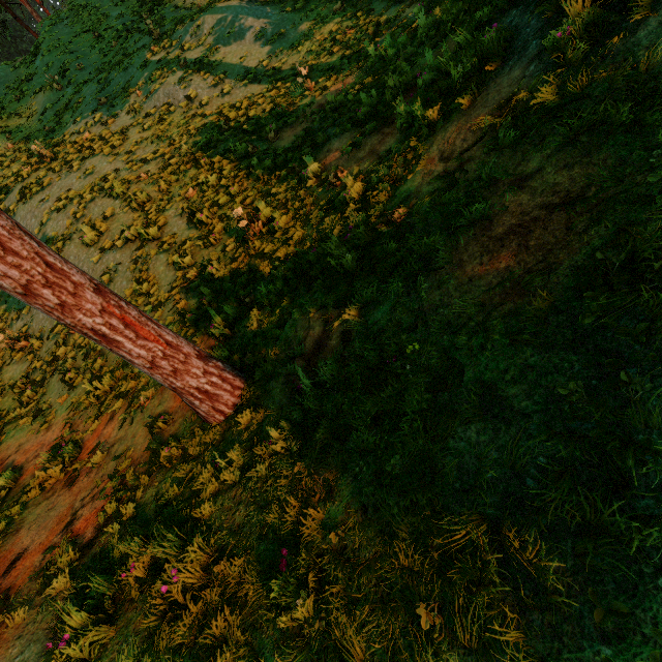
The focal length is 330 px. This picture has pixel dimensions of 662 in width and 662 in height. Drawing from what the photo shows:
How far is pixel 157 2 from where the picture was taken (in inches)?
803

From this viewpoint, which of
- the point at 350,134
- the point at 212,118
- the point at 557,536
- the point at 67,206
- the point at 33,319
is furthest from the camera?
the point at 212,118

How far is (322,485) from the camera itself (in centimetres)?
292

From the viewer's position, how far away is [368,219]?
4684 mm

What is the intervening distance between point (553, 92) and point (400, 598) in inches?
165

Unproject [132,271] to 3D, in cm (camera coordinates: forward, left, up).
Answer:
(922, 552, 166)

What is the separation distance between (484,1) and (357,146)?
112 inches

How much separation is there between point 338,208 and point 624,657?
19.2 ft

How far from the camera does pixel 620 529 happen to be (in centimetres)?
145

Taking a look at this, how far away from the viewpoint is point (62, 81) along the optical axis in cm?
1905

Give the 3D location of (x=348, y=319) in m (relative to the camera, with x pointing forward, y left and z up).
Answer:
(4.04, -0.21, 0.15)

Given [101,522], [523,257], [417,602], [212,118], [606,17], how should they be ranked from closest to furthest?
[417,602] < [523,257] < [606,17] < [101,522] < [212,118]

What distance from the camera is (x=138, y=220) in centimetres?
997

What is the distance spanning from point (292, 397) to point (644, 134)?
3.77m

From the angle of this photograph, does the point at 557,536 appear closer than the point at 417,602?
Yes

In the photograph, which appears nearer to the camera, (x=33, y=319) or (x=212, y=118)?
(x=33, y=319)

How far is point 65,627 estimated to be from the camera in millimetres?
3201

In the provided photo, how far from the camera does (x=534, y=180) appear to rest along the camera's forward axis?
273 cm

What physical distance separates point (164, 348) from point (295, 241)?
3.28m

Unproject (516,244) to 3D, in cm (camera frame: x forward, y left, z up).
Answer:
(259, -145, 68)

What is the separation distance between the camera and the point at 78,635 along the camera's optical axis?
122 inches

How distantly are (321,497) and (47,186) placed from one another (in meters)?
16.2

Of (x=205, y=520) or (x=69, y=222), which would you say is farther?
(x=69, y=222)
